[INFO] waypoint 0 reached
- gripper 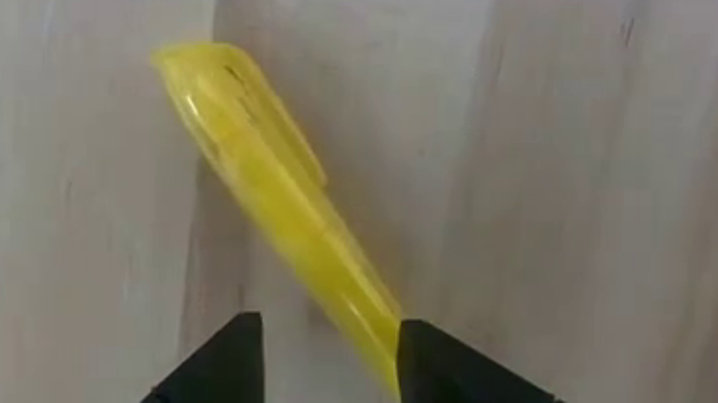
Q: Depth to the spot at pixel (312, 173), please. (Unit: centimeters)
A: 11.1 cm
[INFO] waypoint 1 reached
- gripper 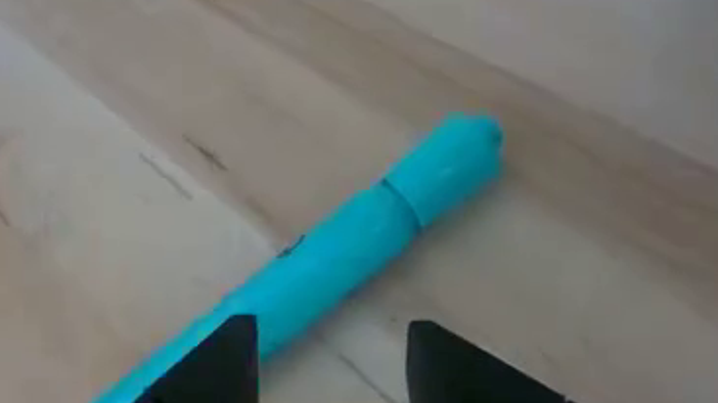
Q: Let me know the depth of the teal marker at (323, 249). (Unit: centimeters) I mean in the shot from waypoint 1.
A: 14.2 cm
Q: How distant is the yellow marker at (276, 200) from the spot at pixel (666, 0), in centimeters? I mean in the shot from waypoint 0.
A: 7.8 cm
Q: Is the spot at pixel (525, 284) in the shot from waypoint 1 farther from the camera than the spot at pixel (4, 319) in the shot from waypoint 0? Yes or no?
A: yes
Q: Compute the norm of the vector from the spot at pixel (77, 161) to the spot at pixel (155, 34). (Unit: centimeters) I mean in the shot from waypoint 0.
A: 2.6 cm
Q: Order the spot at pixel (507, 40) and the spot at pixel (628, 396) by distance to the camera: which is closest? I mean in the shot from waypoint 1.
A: the spot at pixel (628, 396)
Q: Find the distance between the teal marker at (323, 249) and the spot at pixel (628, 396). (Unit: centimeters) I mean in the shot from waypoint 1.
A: 7.0 cm
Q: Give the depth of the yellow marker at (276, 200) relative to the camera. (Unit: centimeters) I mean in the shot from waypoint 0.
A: 10.6 cm
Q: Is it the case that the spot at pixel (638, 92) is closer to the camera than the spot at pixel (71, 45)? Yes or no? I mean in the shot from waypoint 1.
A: yes
